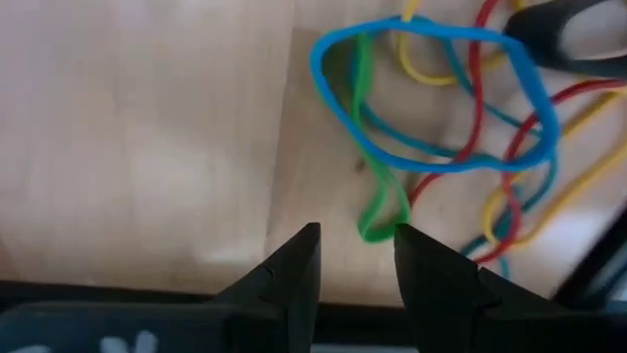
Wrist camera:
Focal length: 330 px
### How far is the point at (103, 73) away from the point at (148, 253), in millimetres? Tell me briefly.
distance from the point at (103, 73) to the point at (148, 253) is roughly 66 mm

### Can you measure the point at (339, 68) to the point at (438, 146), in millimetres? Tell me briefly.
The real-world distance between the point at (339, 68) and the point at (438, 146) is approximately 41 mm.

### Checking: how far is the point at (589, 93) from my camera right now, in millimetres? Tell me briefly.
The depth of the point at (589, 93) is 99 mm.

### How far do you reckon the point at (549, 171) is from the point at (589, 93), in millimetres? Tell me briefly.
A string stretched from the point at (549, 171) to the point at (589, 93) would measure 27 mm.

